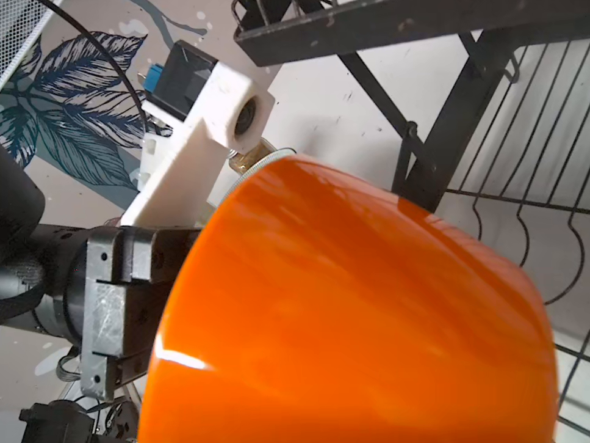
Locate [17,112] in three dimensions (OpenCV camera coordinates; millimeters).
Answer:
(-415, -152, 625)

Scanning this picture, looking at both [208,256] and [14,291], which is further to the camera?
[14,291]

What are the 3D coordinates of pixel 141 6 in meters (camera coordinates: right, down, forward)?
(-0.250, -0.328, 0.688)

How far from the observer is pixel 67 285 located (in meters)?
0.20

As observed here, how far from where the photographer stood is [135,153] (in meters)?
0.73

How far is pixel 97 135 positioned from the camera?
0.69 m

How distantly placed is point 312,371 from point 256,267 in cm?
2.0

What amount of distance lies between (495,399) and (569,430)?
226 mm

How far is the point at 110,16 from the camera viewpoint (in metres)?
0.67

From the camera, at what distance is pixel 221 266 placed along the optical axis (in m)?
0.08

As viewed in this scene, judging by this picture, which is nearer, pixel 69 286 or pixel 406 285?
pixel 406 285

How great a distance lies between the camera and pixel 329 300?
0.07 metres

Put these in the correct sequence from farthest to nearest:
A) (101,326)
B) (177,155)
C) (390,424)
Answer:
1. (177,155)
2. (101,326)
3. (390,424)

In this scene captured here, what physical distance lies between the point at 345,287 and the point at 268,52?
147mm

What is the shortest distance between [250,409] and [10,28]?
0.67m

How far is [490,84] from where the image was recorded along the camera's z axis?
0.37 meters

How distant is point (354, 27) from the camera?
0.488 ft

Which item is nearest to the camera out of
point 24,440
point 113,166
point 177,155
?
point 177,155

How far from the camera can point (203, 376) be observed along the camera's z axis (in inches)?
2.74

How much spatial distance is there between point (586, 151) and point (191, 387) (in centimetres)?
33.1

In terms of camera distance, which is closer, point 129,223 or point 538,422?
point 538,422

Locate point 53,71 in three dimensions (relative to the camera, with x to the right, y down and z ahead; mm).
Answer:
(-369, -212, 640)
